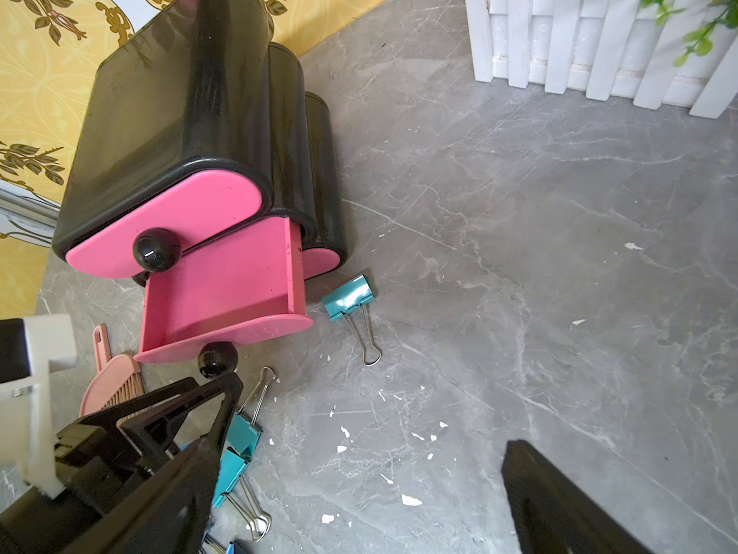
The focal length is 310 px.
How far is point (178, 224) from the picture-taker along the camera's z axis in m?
0.223

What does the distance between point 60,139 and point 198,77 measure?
23.07 inches

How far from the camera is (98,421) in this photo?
216 millimetres

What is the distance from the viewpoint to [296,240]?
25.6 centimetres

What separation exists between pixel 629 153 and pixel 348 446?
336 millimetres

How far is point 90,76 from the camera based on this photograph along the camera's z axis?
1.583ft

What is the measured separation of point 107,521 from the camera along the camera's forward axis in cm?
6.0

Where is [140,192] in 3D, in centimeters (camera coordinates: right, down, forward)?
(-15.4, -5.3, 20.2)

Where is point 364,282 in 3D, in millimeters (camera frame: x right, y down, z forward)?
(-5, 5, 308)

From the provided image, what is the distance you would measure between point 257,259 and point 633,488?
0.318 metres

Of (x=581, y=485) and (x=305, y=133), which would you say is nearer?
(x=581, y=485)

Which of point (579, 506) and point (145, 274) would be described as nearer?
point (579, 506)

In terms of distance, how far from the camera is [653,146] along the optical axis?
265 mm

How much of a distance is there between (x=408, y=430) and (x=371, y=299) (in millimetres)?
116

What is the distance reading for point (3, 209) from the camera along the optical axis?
0.625m

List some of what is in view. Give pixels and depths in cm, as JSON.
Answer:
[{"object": "clips", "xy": [244, 434], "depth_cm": 31.6}, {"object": "lone teal clip", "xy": [349, 297], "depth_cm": 31.1}]

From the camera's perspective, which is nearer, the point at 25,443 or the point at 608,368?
the point at 25,443

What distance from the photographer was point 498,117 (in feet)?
1.065
